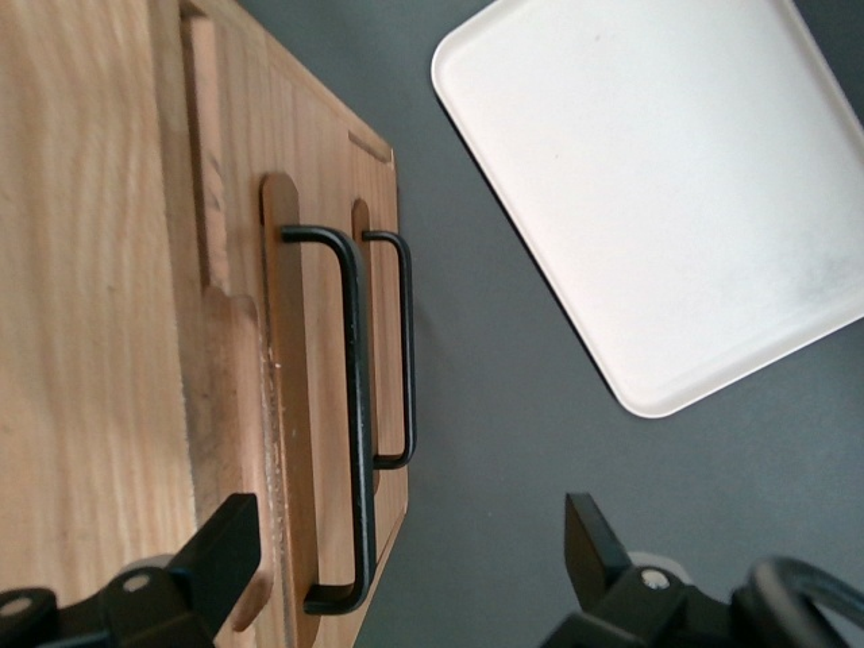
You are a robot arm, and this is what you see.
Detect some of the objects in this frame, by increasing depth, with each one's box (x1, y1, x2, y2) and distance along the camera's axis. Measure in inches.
wooden cabinet: [0, 0, 405, 648]; 6.2 in
white rectangular tray: [432, 0, 864, 417]; 17.2 in

